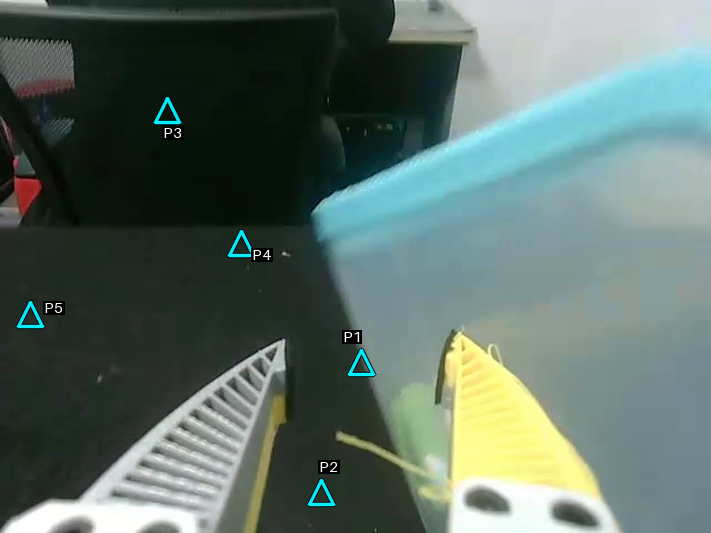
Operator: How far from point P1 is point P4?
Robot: 19.4 centimeters
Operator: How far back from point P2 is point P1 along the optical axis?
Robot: 8.2 centimeters
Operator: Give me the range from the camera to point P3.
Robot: 63.6 centimeters
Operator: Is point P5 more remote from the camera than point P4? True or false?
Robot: false
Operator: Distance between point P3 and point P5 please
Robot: 32.4 centimeters
